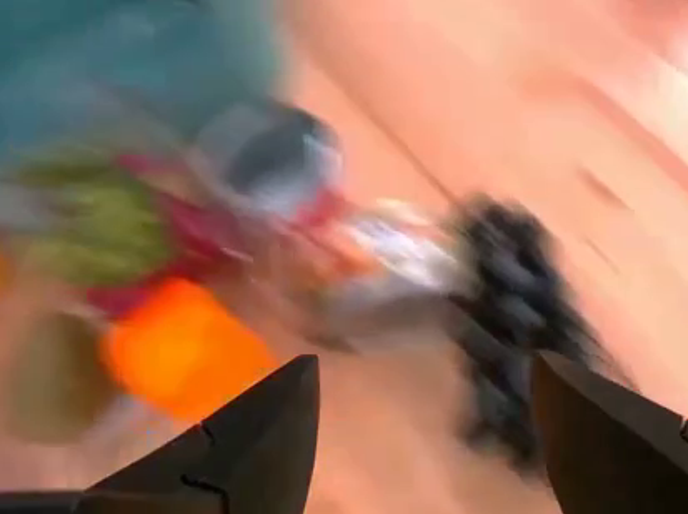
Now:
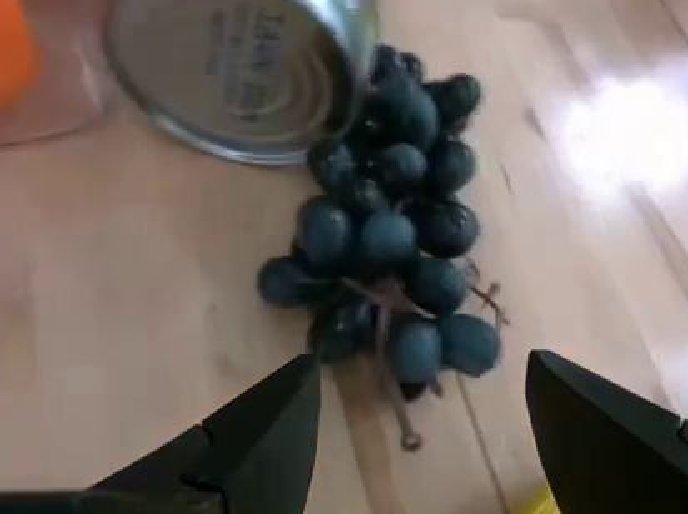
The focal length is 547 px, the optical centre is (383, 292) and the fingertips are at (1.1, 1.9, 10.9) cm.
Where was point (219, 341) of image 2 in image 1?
[449, 479]
